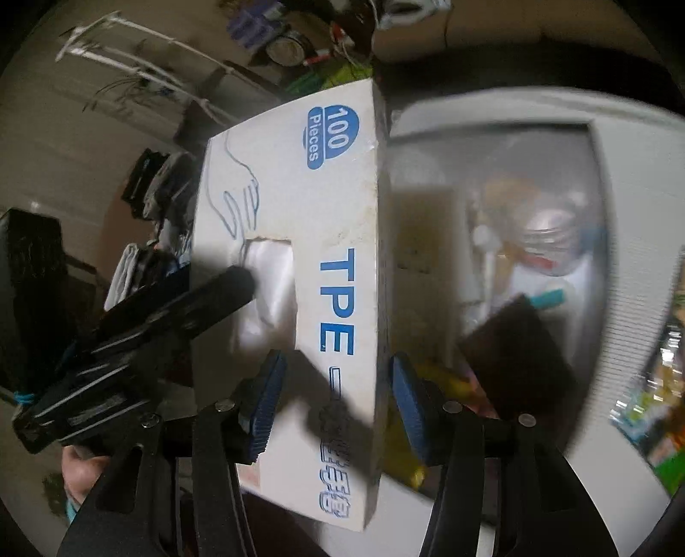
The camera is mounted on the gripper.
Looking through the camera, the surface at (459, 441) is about 60 millimeters away.
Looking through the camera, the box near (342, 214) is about 126 millimeters away.
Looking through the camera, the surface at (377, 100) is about 125 millimeters away.
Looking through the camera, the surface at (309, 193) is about 135 millimeters away.
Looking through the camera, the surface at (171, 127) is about 1007 millimeters away.
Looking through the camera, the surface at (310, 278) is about 132 millimeters away.
